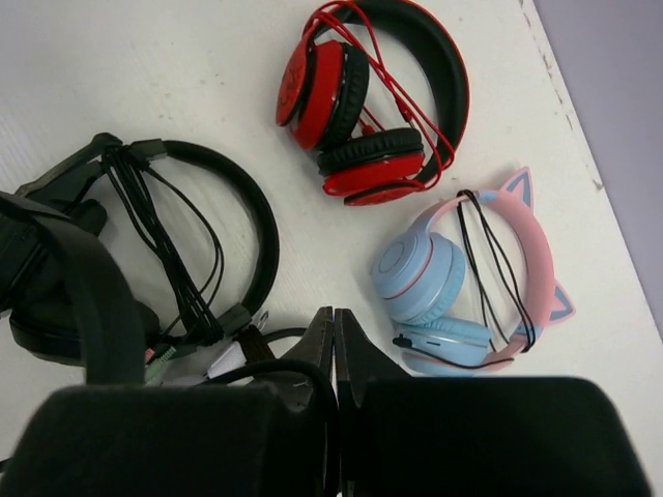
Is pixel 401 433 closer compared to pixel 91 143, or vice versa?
pixel 401 433

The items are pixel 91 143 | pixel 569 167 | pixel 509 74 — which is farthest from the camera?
pixel 569 167

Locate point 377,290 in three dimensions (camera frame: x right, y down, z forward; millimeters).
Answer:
(36, 34, 359)

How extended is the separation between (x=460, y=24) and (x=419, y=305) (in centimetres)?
29.6

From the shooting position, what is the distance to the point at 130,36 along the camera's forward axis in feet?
1.054

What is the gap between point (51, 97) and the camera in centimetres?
30.7

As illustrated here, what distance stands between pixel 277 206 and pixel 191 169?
0.078 metres

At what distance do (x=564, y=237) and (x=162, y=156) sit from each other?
433mm

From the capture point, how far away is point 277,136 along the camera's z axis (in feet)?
1.186

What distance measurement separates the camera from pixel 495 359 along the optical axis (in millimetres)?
400

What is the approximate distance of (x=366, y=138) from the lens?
1.000 ft

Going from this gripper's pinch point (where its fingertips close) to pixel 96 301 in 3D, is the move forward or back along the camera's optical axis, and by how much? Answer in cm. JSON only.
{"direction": "back", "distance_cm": 2.8}

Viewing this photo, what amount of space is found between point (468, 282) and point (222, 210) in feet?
0.853

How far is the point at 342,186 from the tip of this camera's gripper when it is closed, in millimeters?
187

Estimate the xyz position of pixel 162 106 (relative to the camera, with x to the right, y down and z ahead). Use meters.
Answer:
(-0.143, -0.119, 0.332)

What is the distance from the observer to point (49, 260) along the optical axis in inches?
10.02

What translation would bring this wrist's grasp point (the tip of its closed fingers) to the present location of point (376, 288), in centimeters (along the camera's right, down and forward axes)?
(3.7, 0.9, 21.2)

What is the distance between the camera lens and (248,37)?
35.0 cm

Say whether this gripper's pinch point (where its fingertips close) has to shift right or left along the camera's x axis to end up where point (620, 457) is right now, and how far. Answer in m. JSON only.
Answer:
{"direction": "right", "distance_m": 0.023}

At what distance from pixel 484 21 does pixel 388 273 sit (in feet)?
0.962

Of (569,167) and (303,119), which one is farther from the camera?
(569,167)

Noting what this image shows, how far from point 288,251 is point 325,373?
28.7 centimetres

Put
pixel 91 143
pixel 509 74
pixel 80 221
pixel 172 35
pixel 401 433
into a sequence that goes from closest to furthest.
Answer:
pixel 401 433 → pixel 80 221 → pixel 91 143 → pixel 172 35 → pixel 509 74

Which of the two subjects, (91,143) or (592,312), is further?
(592,312)

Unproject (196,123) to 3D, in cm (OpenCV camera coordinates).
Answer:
(-11.8, -10.7, 34.0)

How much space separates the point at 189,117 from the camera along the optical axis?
1.110 feet

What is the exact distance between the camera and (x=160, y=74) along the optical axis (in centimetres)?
33.0
